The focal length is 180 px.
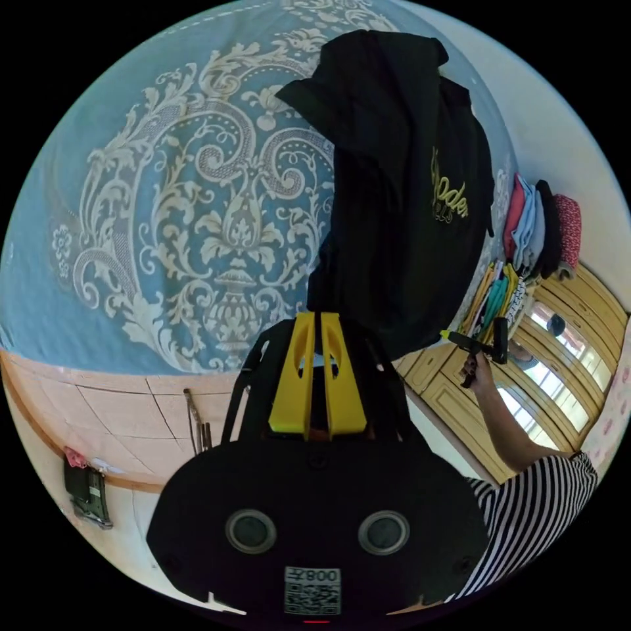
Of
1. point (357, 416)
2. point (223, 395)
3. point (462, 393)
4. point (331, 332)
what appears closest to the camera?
point (357, 416)

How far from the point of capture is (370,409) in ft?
0.217

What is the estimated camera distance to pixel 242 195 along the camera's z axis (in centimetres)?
13.1

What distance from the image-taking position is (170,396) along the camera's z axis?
74.1 cm

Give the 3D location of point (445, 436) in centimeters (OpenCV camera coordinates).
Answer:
(123.3, 114.1, 133.5)

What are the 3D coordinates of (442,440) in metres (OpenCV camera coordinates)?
(1.216, 1.202, 1.347)

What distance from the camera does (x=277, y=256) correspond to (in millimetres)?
176

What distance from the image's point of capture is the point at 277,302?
20.3cm

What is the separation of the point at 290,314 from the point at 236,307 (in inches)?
2.51

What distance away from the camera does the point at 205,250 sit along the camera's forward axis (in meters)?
0.140

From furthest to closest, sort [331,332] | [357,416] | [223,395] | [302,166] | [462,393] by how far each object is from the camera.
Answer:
[462,393] → [223,395] → [302,166] → [331,332] → [357,416]

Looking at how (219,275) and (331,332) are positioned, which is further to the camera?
(219,275)

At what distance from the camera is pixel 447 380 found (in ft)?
5.135

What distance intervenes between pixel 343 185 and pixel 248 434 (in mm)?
195

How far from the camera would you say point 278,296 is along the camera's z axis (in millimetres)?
199

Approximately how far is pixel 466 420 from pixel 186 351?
2.104 metres

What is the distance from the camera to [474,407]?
3.979 feet

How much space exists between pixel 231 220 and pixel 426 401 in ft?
7.517

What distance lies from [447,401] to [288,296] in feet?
6.752

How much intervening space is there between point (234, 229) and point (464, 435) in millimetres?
2175

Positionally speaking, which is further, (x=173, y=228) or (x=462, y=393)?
(x=462, y=393)

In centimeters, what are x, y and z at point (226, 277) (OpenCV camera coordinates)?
(-9.1, -4.2, 16.2)

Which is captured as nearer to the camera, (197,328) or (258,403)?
(258,403)
